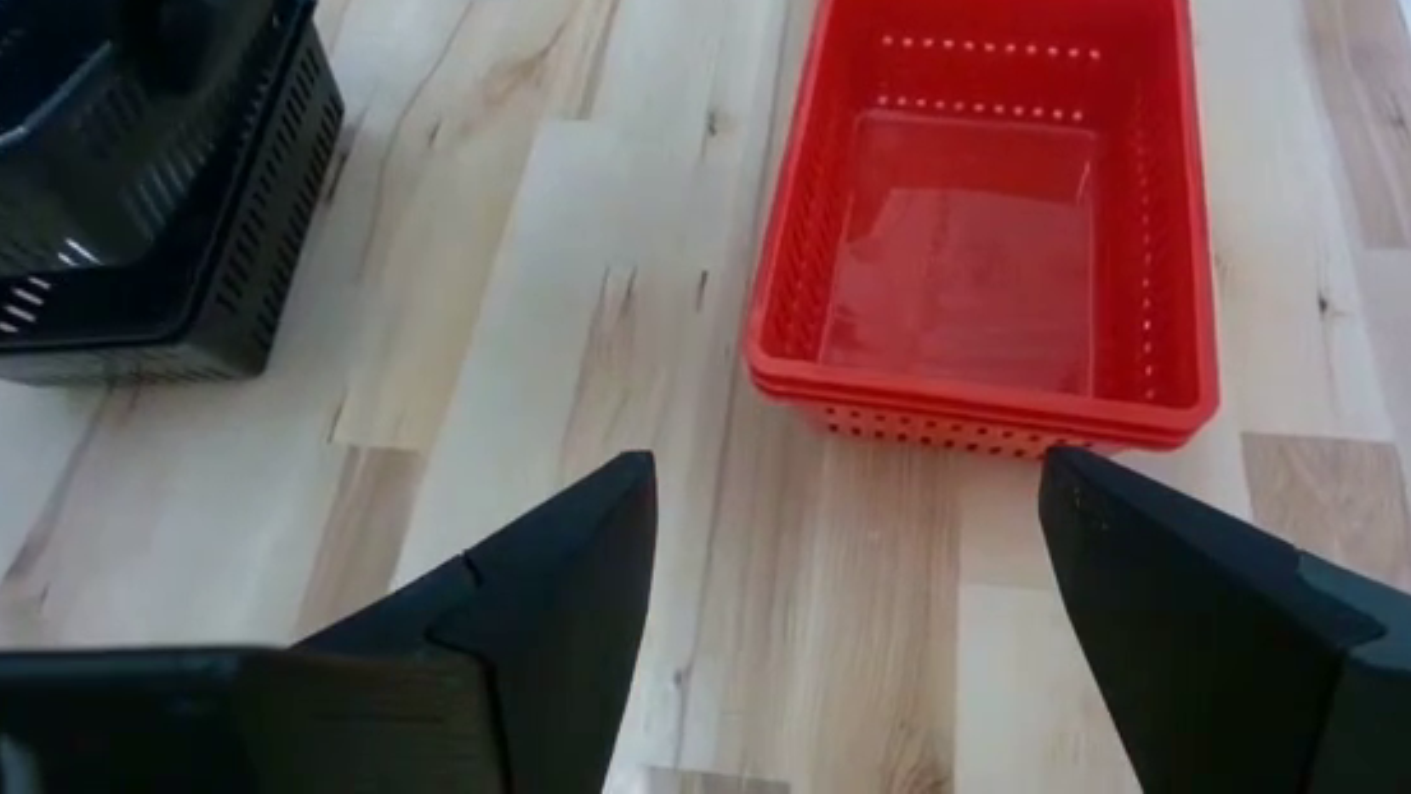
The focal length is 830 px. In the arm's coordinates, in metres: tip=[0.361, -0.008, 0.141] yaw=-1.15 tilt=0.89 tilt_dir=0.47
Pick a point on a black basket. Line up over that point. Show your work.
Black basket: at (164, 320)
Going straight down, the gripper lands at: (838, 675)
Error right in the image: about -0.202 m
Error up in the image: about 0.095 m
Image right, in the arm's axes = (cos(yaw), sin(yaw)) = (cos(-1.15), sin(-1.15)) = (0.408, -0.913)
Image up, in the arm's axes = (-sin(yaw), cos(yaw)) = (0.913, 0.408)
Move = error right * image right + error up * image up = -0.202 * (0.408, -0.913) + 0.095 * (0.913, 0.408) = (0.004, 0.223) m
Goal = tip + move = (0.361, -0.008) + (0.004, 0.223) = (0.365, 0.215) m
Length of the move = sqrt(0.004^2 + 0.223^2) = 0.223 m
Lined up before moving (within 0.02 m)? 0.223 >= 0.02, so no
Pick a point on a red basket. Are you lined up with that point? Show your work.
Red basket: at (981, 320)
Going straight down, the gripper lands at: (838, 675)
Error right in the image: about 0.053 m
Error up in the image: about 0.112 m
Image right, in the arm's axes = (cos(yaw), sin(yaw)) = (cos(-1.15), sin(-1.15)) = (0.408, -0.913)
Image up, in the arm's axes = (-sin(yaw), cos(yaw)) = (0.913, 0.408)
Move = error right * image right + error up * image up = 0.053 * (0.408, -0.913) + 0.112 * (0.913, 0.408) = (0.124, -0.003) m
Goal = tip + move = (0.361, -0.008) + (0.124, -0.003) = (0.485, -0.011) m
Length of the move = sqrt(0.124^2 + (-0.003)^2) = 0.124 m
Lined up (within 0.02 m)? 0.124 >= 0.02, so no
